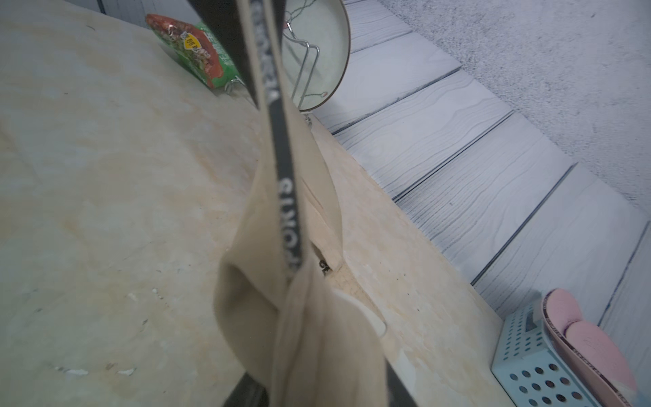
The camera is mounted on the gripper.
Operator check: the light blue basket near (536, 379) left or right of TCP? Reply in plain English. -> It's right for the light blue basket.
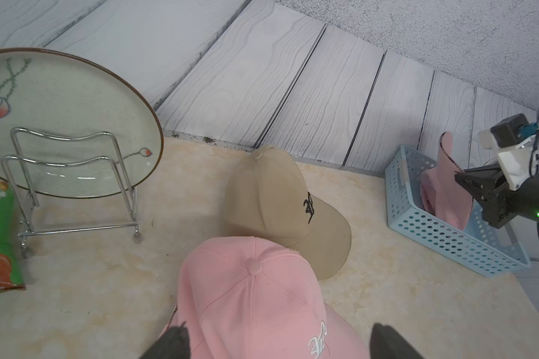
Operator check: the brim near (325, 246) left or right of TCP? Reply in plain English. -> It's right for the brim near (325, 246).
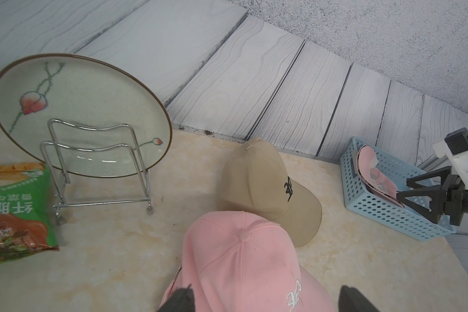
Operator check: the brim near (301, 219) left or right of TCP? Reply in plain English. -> It's right for the brim near (301, 219).
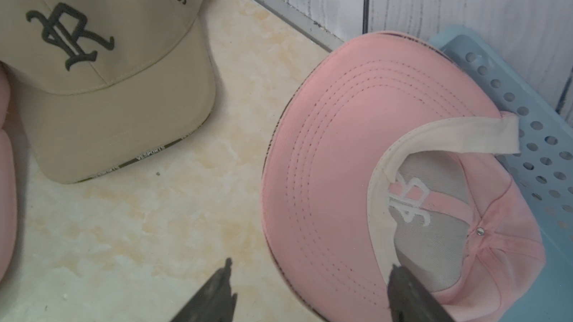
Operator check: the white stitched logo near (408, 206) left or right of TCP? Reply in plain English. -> It's right for the white stitched logo near (408, 206).
